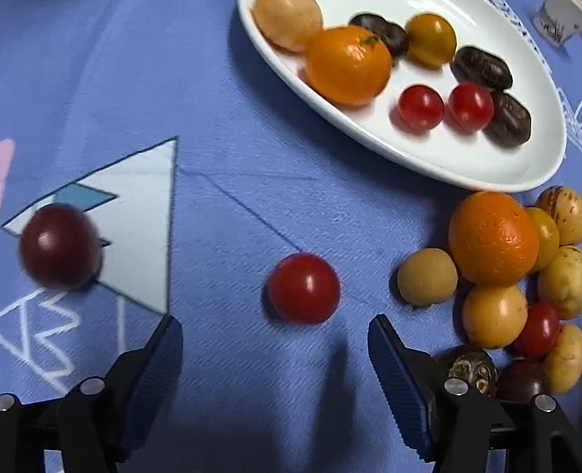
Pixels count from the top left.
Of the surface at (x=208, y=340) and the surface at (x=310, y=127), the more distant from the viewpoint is the surface at (x=310, y=127).
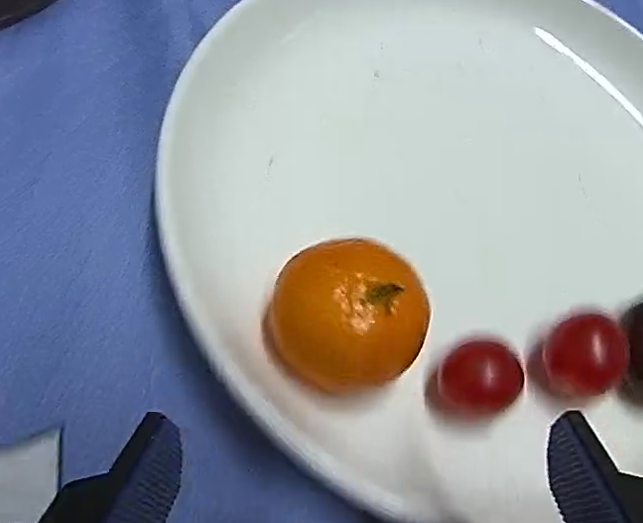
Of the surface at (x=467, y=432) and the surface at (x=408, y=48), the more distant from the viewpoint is the surface at (x=408, y=48).
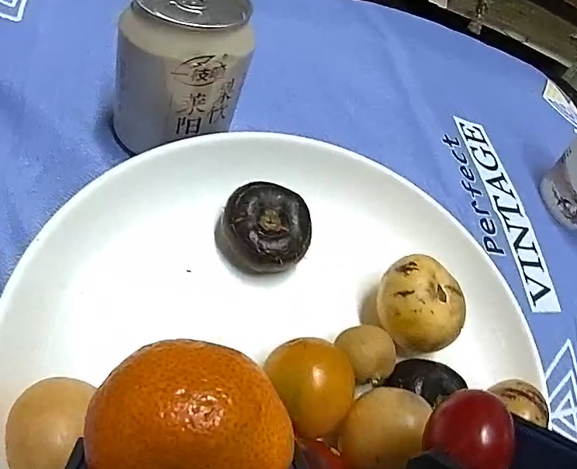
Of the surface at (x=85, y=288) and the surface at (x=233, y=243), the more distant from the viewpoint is the surface at (x=233, y=243).
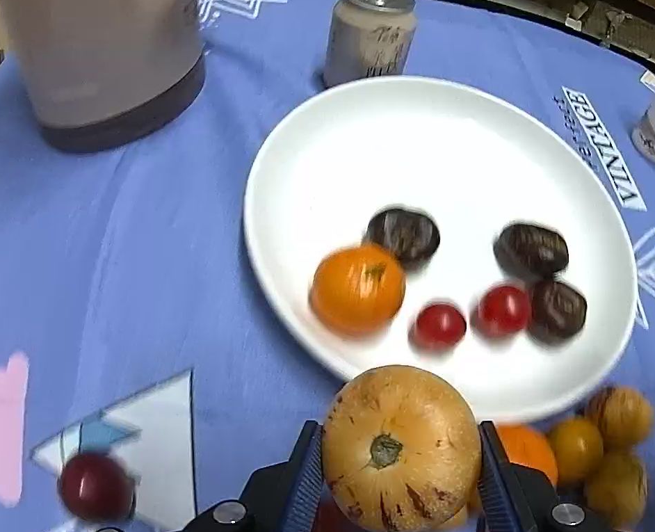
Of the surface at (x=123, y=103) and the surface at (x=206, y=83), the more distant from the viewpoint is the surface at (x=206, y=83).
